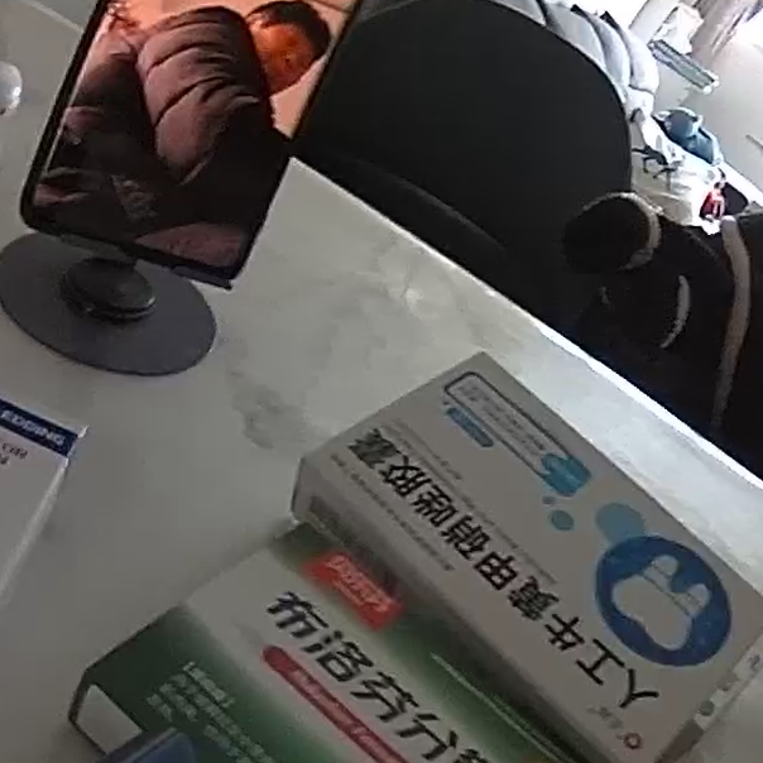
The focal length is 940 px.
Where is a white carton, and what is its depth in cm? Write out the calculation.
Position in the image: (465, 490)
Edges: (371, 417), (706, 699)
Size in the image = √((706 − 371)² + (699 − 417)²) = 438 px
Actual size ≈ 12.8 cm
Distance from the camera = focal length × actual size ÷ size in the image = 940 × 12.8 ÷ 438 = 27.5 cm
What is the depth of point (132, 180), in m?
0.251
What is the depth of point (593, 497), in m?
0.289
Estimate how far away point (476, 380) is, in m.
0.303
